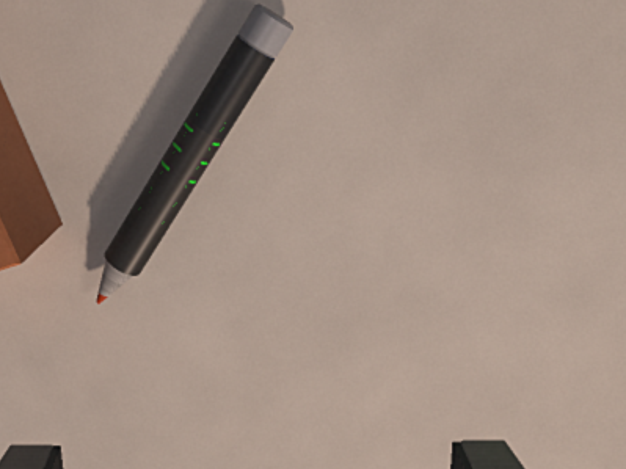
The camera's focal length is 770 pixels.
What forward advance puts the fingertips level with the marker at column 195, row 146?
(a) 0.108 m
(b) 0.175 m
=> a
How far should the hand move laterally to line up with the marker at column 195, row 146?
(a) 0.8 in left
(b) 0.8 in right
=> a
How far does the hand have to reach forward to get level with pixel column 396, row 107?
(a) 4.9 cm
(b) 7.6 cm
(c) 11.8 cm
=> c
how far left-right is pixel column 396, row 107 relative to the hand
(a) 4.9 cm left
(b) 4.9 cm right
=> b
